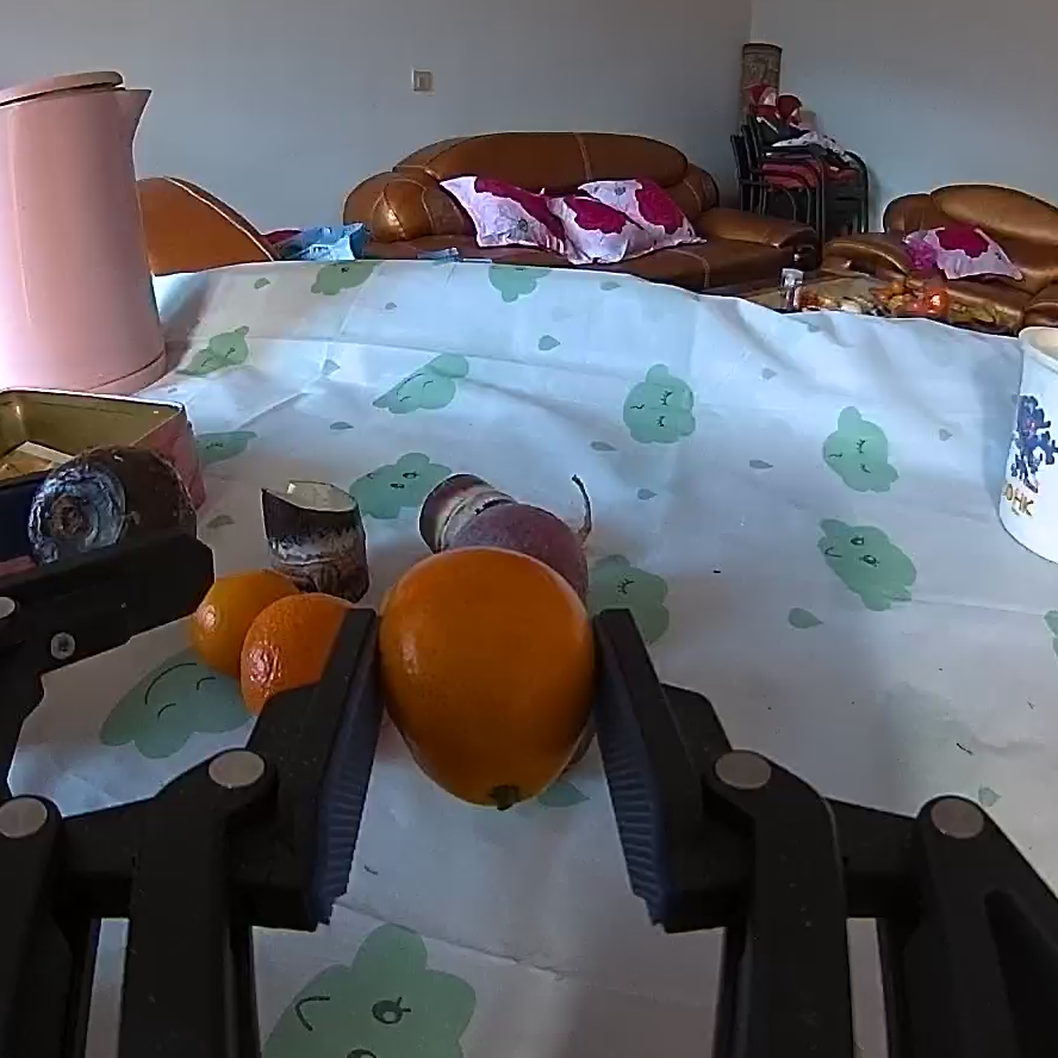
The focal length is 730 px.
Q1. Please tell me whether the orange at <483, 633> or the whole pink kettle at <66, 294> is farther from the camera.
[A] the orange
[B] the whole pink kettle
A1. B

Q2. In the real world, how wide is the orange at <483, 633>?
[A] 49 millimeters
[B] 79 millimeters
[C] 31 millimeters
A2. C

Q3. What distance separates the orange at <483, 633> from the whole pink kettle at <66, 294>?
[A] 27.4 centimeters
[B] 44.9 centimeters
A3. B

